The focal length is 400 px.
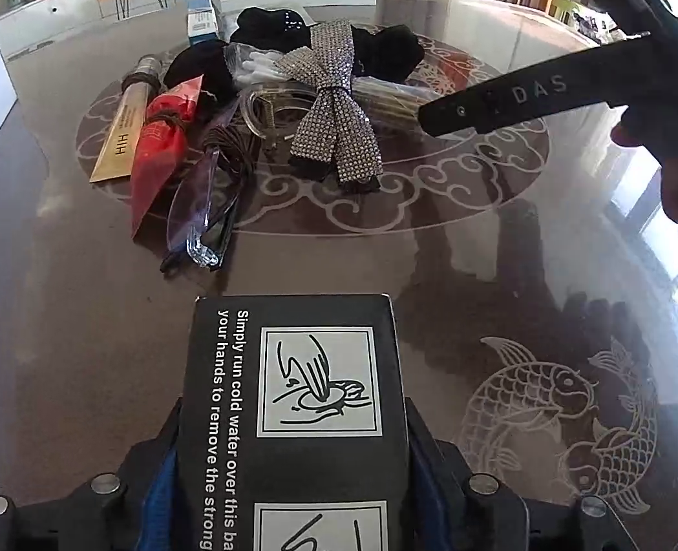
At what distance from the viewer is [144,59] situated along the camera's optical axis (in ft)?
0.817

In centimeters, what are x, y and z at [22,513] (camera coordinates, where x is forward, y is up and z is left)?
(5.4, -5.2, 6.8)

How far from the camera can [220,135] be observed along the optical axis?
0.574 feet

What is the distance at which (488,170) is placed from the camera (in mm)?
217

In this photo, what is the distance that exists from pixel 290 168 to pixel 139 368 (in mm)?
125

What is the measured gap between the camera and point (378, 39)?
242 mm

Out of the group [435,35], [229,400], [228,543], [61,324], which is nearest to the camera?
[228,543]

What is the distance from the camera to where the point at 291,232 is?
0.568 ft

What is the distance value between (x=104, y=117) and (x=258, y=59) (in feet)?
0.399

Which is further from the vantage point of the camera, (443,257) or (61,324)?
(443,257)

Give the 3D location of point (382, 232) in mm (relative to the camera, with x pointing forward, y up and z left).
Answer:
(177, 19, -20)

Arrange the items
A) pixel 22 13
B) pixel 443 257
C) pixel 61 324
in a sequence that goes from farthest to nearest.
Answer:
pixel 22 13 > pixel 443 257 > pixel 61 324

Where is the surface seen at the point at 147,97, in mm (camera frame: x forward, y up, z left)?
(224, 122, 123)

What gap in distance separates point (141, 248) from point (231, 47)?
5.72 inches

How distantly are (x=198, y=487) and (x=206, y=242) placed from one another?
10.5 centimetres

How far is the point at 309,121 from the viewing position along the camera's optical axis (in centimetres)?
16.0

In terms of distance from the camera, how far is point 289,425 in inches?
3.51

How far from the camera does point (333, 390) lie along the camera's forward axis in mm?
96

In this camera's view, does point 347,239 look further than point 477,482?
Yes

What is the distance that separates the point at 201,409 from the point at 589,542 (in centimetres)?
9.4

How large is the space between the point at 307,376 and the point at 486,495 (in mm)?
52

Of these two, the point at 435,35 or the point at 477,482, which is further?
the point at 435,35

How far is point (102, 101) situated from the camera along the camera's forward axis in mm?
253
